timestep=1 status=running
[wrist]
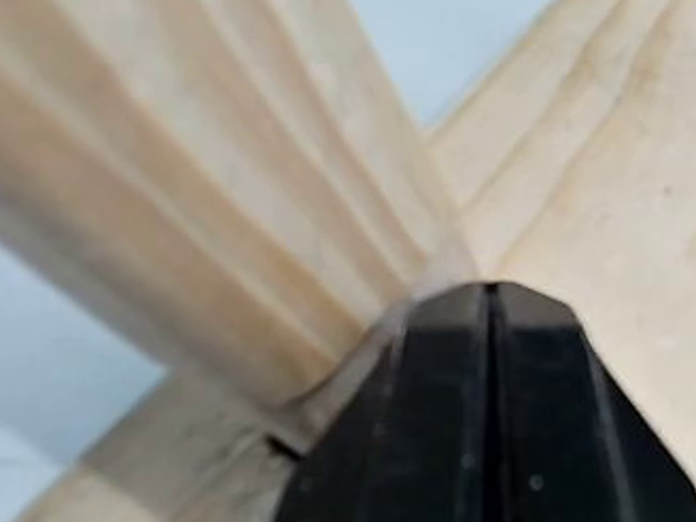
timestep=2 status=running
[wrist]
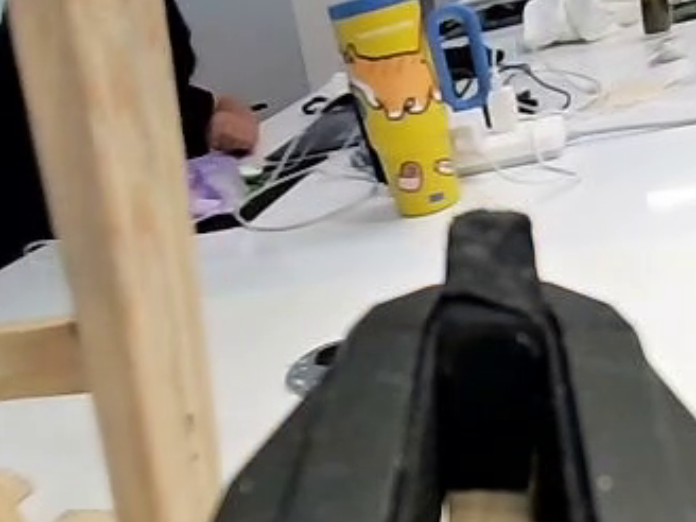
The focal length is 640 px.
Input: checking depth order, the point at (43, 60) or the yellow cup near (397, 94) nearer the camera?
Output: The point at (43, 60).
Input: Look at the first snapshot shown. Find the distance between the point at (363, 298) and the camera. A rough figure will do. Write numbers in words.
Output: Eight centimetres.
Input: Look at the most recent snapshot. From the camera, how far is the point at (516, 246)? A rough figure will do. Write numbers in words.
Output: Nine centimetres.
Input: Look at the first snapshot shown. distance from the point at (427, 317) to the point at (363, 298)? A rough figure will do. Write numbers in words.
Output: One centimetre.
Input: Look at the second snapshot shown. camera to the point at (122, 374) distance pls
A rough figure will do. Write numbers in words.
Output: Twenty centimetres.
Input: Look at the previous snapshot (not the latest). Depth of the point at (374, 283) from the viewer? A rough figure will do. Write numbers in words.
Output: Eight centimetres.
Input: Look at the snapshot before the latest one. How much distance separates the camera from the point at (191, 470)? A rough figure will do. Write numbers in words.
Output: Nine centimetres.
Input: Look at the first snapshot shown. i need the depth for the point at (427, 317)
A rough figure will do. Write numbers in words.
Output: Eight centimetres.
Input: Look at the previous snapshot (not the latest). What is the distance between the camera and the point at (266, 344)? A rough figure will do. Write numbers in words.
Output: Eight centimetres.
